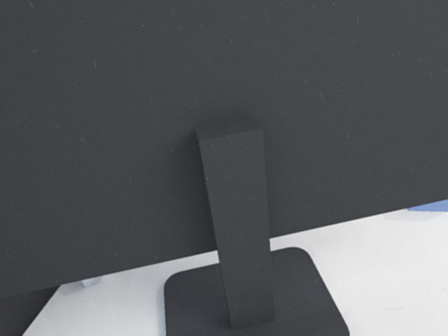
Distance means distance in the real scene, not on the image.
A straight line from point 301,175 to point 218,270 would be 9.1in long.
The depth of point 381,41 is 12.2in.
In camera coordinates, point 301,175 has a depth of 14.5in.
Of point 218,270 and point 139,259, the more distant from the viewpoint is point 218,270.
